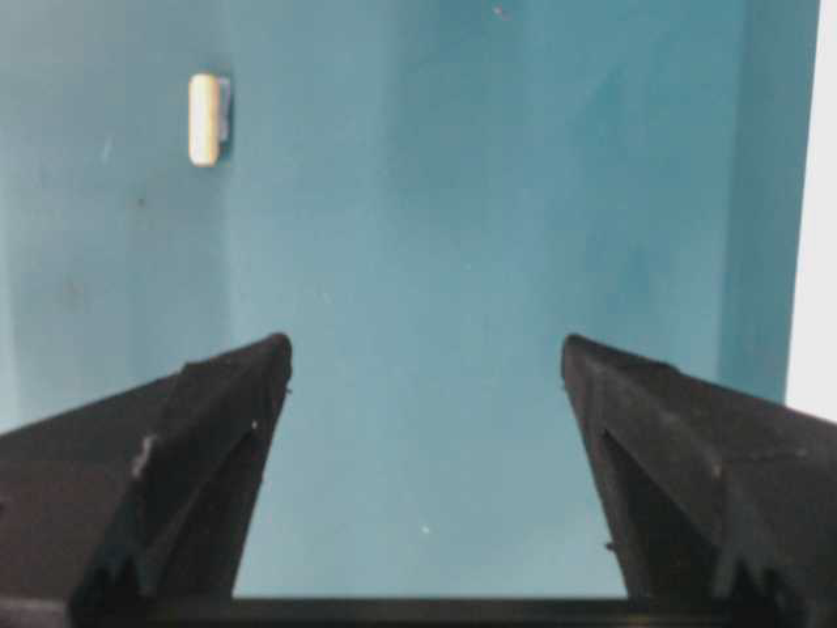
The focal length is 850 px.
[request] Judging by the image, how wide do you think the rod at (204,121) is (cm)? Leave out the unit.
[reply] 1.2
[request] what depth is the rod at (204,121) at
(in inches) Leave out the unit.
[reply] 9.1
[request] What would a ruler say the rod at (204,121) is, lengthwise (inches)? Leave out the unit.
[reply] 1.0
